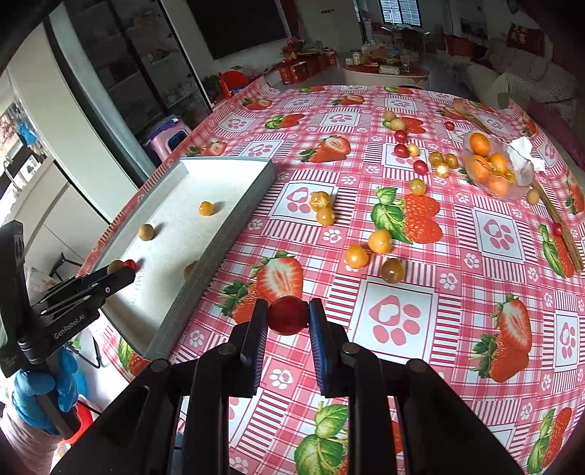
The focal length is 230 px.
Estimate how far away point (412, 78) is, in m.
1.096
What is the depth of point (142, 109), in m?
1.205
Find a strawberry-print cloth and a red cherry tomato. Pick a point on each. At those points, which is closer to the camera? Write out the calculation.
Strawberry-print cloth: pixel (461, 291), depth ≈ 16.2 cm
Red cherry tomato: pixel (287, 317), depth ≈ 11.6 cm
Compare the depths: 11.6 < 16.2
Closer to the camera: red cherry tomato
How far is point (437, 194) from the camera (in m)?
0.229
